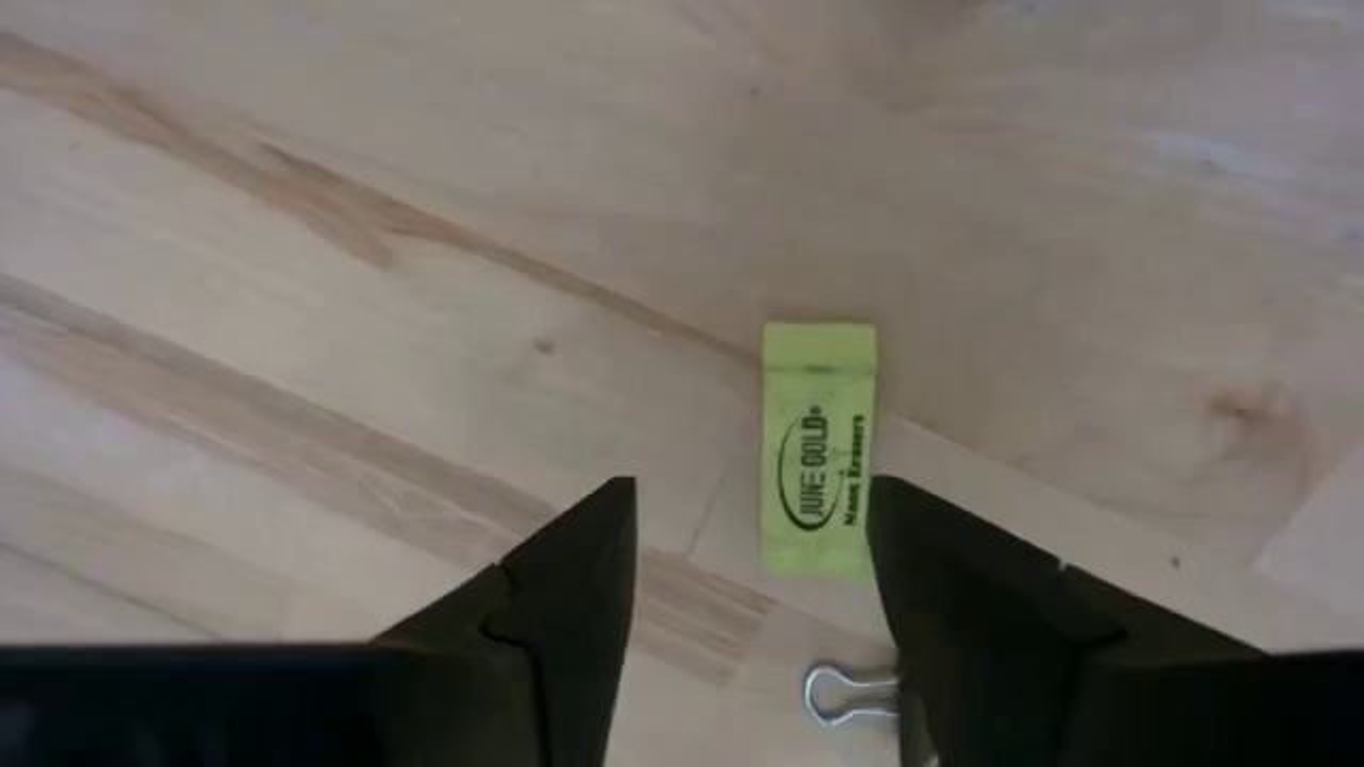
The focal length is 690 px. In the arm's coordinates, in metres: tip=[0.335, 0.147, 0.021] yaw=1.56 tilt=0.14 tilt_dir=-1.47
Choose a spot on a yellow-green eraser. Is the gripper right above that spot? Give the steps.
Yellow-green eraser: at (821, 444)
Spot straight below the gripper: (758, 437)
Gap right in the picture ≈ 0.012 m
Gap up in the picture ≈ -0.001 m
Picture right, in the arm's axes = (cos(yaw), sin(yaw)) = (cos(1.56), sin(1.56)) = (0.011, 1.000)
Picture up, in the arm's axes = (-sin(yaw), cos(yaw)) = (-1.000, 0.011)
Move = gap right * picture right + gap up * picture up = 0.012 * (0.011, 1.000) + (-0.001) * (-1.000, 0.011) = (0.001, 0.012) m
New position = tip + move = (0.335, 0.147) + (0.001, 0.012) = (0.336, 0.159) m
Distance to move = sqrt(0.001^2 + 0.012^2) = 0.012 m
Lined up (within 0.02 m)? 0.012 < 0.02, so yes
